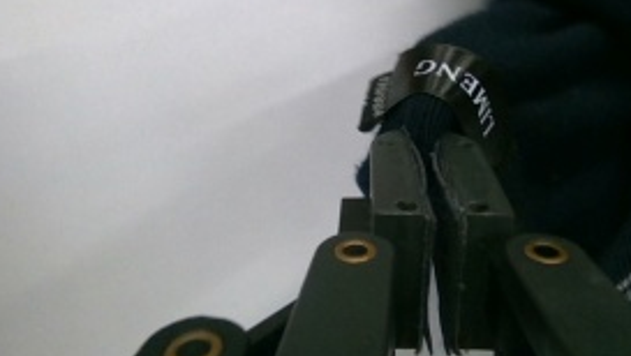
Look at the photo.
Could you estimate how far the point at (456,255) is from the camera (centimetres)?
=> That's 8.1 cm.
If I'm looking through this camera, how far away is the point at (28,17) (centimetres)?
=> Somewhere near 26.0 cm.
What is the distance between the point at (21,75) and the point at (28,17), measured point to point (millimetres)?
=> Roughly 40 mm in a straight line.
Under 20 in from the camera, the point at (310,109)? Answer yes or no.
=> Yes.
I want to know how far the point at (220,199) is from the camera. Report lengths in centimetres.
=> Close to 20.4 cm.
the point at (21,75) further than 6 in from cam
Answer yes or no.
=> Yes.
